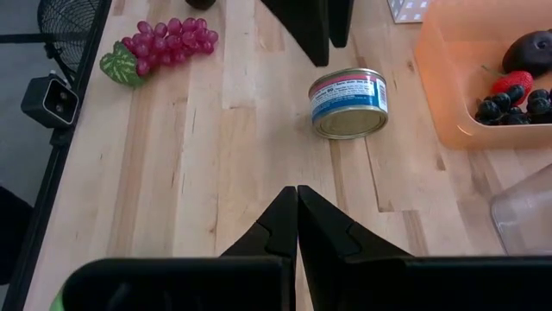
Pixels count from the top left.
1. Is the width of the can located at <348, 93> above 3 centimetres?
yes
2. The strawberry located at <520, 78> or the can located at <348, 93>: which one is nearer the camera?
the can
